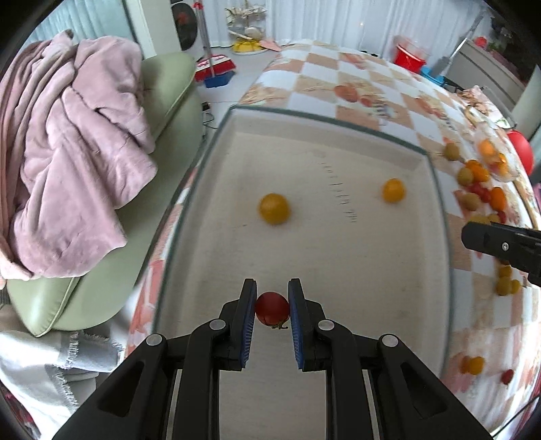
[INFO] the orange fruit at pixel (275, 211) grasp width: 2 centimeters
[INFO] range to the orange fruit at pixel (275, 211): 15 centimeters
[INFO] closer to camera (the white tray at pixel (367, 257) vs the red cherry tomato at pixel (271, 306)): the red cherry tomato
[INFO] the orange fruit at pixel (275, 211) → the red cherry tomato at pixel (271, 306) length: 7 centimeters
